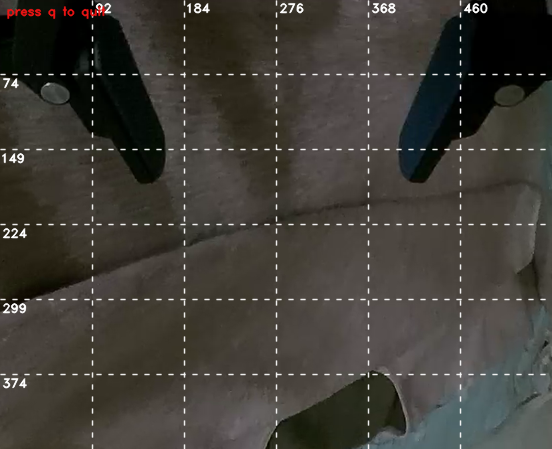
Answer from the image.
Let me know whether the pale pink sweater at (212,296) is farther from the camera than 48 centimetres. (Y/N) N
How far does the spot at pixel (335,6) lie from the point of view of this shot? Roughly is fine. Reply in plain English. Approximately 18 centimetres.
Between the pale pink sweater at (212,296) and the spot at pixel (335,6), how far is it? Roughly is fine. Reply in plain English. It's about 15 centimetres.
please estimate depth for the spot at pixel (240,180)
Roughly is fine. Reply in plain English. Roughly 18 centimetres from the viewpoint.
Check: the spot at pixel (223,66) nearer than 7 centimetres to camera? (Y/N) N
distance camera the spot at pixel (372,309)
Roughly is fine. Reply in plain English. 28 centimetres or so.
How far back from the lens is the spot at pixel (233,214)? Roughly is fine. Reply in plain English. Looks like 19 centimetres.
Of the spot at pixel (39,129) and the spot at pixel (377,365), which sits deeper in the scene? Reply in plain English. The spot at pixel (377,365), I'd say.
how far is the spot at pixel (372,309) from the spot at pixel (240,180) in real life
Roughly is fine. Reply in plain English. It's about 15 centimetres.
